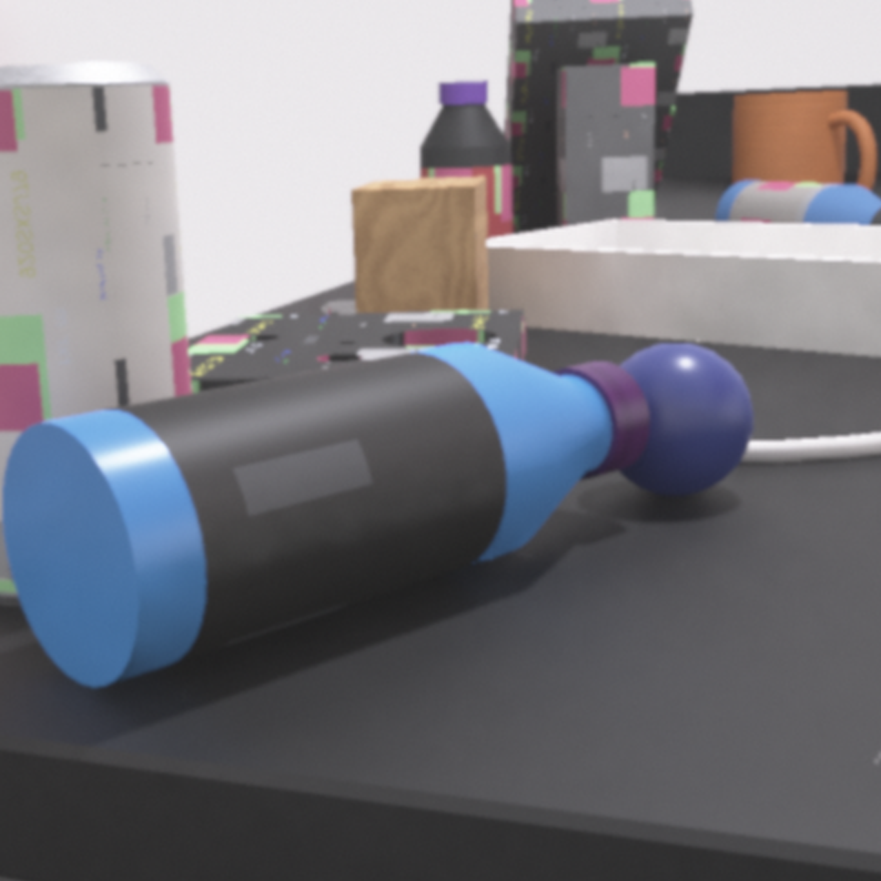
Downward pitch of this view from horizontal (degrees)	13
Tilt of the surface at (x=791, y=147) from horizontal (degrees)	90
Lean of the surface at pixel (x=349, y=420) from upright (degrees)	47
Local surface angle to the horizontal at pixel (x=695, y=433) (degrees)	88
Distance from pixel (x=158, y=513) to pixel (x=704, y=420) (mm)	173
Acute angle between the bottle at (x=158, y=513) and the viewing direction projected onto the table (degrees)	47
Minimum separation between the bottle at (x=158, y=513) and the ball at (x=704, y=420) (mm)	6
